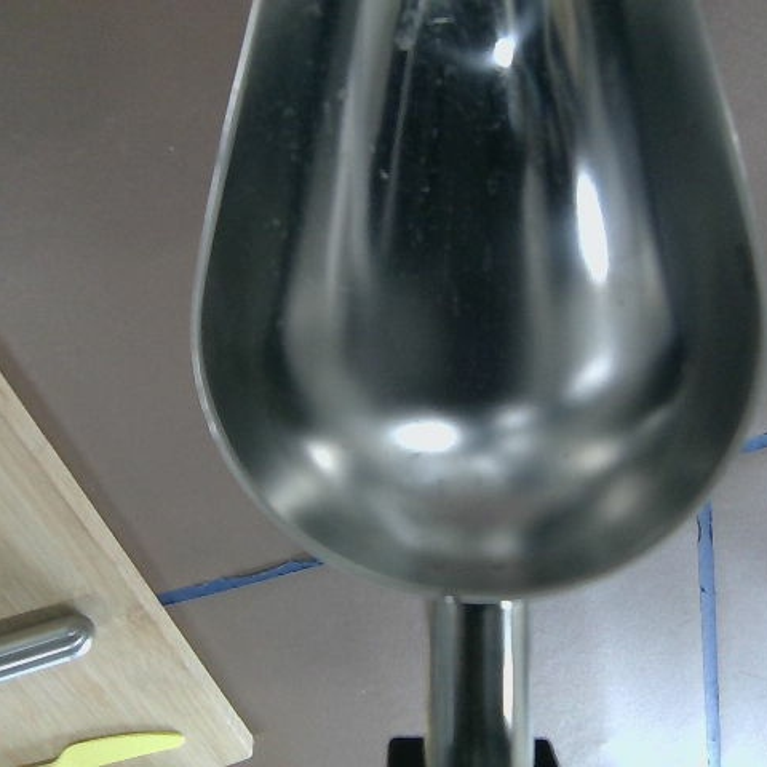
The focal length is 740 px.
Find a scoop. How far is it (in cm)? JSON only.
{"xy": [475, 312], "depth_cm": 13.1}
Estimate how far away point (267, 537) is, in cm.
43.3
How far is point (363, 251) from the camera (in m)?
0.133
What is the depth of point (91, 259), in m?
0.344
